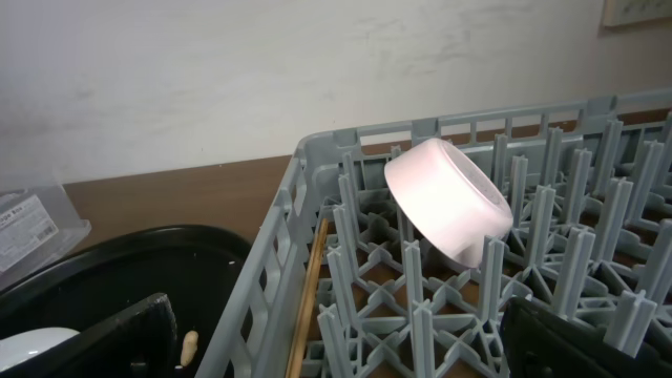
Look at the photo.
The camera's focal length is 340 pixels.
[request] please estimate depth for the grey rack seen at x=582, y=179
Roughly is fine.
[reply] Approximately 31 centimeters.
[request] Compute the x-y correction (end-effector frame, no approach) needed to point the gripper at the wooden chopstick seen at x=297, y=350. Roughly is fine.
[reply] 3 centimeters to the left, 14 centimeters down.
[request] Exercise: find the lateral displacement from the fingertips to the grey rack seen at x=582, y=179. Roughly is fine.
[reply] 23 centimeters to the right.
[request] Moving forward 35 centimeters along where it's aimed, does the hand stay short of the white bowl seen at x=452, y=201?
[reply] Nope.
